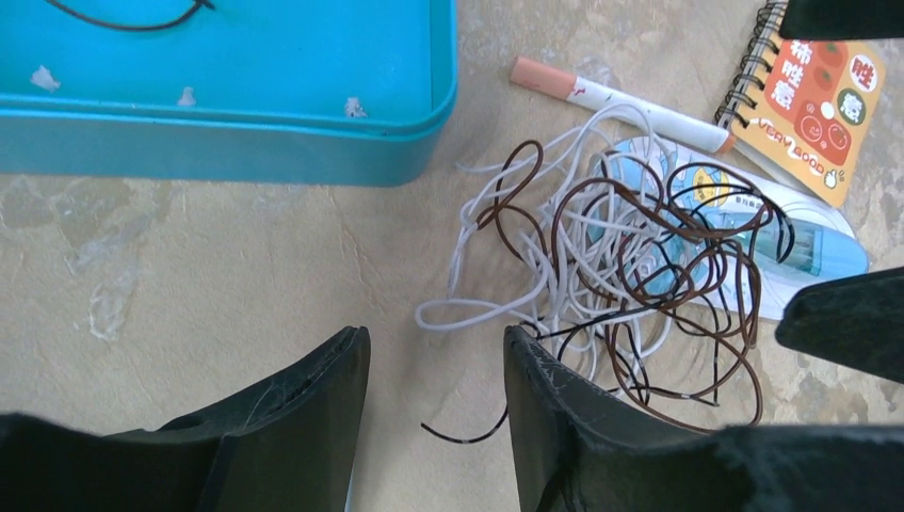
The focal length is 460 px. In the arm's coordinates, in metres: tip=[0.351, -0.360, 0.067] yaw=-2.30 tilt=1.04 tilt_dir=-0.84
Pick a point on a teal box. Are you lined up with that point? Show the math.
Teal box: at (274, 59)
Where the gripper would land if lowered vertically: (417, 341)
Gap right in the picture ≈ -0.066 m
Gap up in the picture ≈ 0.119 m
Picture right, in the arm's axes = (cos(yaw), sin(yaw)) = (cos(-2.30), sin(-2.30)) = (-0.666, -0.746)
Picture up, in the arm's axes = (-sin(yaw), cos(yaw)) = (0.746, -0.666)
Move = gap right * picture right + gap up * picture up = -0.066 * (-0.666, -0.746) + 0.119 * (0.746, -0.666) = (0.133, -0.030) m
New position = tip + move = (0.351, -0.360) + (0.133, -0.030) = (0.484, -0.390) m
Distance to move = sqrt(0.133^2 + (-0.030)^2) = 0.136 m
Lined up (within 0.02 m)? 0.136 >= 0.02, so no
